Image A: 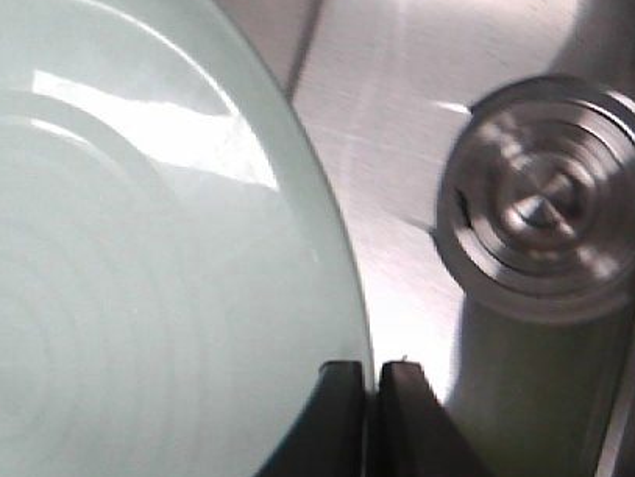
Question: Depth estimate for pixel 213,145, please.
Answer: ~161 millimeters

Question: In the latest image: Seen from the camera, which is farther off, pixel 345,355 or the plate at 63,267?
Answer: the plate at 63,267

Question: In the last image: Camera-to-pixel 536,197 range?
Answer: ~413 millimeters

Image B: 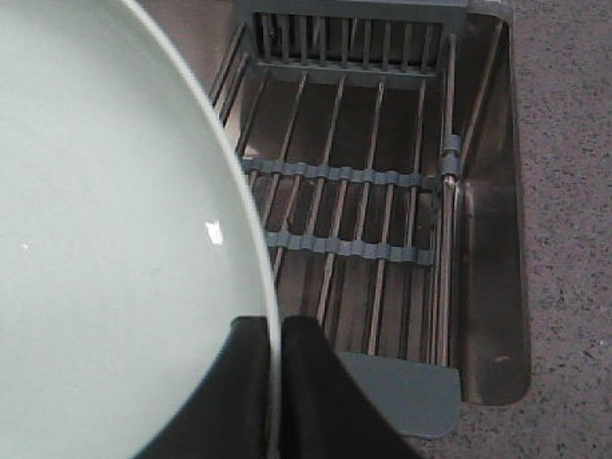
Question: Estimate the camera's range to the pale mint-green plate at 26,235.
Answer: ~152 millimeters

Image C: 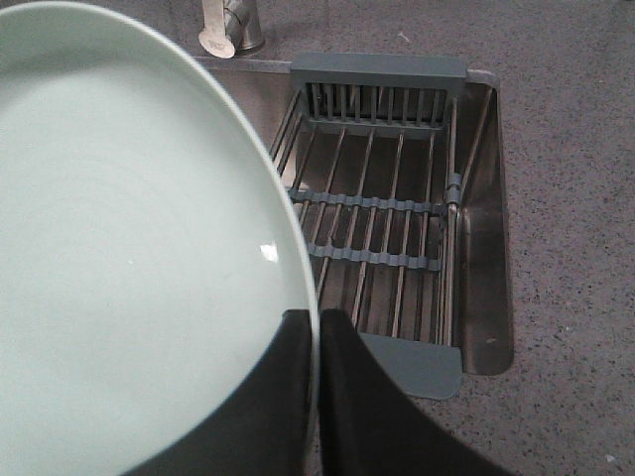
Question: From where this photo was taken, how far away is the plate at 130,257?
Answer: ~165 millimeters

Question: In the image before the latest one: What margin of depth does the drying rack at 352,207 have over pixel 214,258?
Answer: ~303 millimeters

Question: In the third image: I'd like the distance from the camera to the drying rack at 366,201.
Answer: ~479 millimeters

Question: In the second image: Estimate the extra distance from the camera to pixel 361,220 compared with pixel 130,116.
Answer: ~279 millimeters

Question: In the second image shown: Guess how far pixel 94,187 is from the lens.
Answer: ~150 millimeters

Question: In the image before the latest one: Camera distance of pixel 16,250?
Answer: ~153 millimeters

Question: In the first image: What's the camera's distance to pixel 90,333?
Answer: ~175 millimeters

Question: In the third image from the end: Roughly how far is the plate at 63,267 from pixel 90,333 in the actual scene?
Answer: ~16 millimeters

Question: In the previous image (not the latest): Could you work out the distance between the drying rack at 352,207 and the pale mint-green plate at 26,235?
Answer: ~312 millimeters

